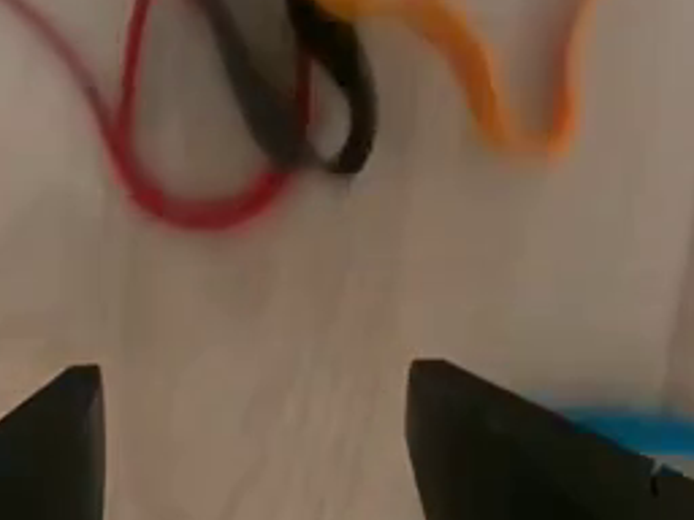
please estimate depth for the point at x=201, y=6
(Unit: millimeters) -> It's 138 mm away.
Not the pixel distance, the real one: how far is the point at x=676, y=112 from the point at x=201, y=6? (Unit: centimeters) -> ~8.0 cm
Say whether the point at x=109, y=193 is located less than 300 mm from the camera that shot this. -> Yes.
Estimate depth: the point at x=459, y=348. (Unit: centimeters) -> It's 15.7 cm away.
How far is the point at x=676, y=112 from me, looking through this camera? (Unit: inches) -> The depth is 6.2 in.
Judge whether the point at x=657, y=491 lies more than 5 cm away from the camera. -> Yes.
